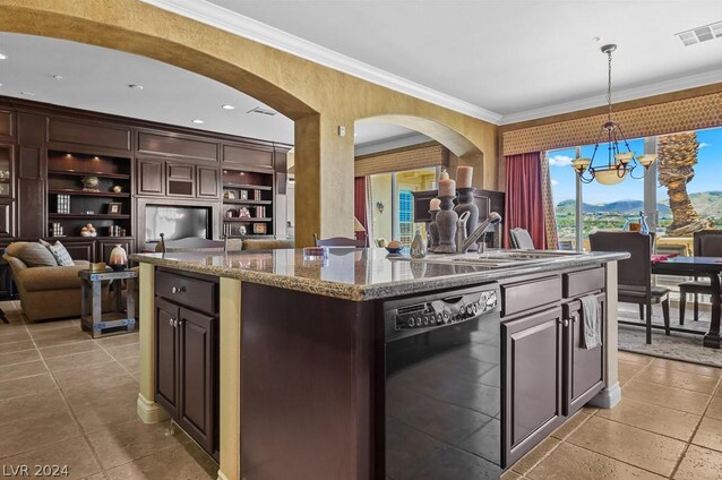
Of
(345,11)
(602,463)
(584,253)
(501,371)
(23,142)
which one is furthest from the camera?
(23,142)

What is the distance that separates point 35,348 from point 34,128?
4.01 m

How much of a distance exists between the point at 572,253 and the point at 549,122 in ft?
14.5

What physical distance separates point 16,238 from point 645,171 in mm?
8726

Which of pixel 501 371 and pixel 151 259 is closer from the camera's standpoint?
pixel 501 371

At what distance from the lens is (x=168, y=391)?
201cm

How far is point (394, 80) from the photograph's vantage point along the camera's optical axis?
5027mm

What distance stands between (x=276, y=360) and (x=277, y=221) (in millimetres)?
7952

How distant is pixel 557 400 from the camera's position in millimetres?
1932

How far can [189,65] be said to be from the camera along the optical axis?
3.67 metres

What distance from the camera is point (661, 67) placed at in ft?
15.4

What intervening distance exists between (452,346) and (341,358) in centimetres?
36

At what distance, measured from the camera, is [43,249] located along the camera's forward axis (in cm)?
477

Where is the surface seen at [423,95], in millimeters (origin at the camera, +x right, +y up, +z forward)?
(818, 1880, 5465)

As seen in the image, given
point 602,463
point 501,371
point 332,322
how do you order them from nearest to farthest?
1. point 332,322
2. point 501,371
3. point 602,463

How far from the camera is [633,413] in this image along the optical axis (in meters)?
2.33

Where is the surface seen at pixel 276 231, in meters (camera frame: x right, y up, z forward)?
(-1.82, 0.18, 9.07)

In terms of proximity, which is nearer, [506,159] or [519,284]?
[519,284]

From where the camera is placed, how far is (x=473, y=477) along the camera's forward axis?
1.34 m

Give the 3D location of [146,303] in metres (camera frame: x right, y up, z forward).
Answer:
(-1.12, -0.33, 2.18)

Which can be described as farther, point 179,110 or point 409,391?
point 179,110

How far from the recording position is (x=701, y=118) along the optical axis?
4.87 metres

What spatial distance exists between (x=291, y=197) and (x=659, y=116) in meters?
7.73
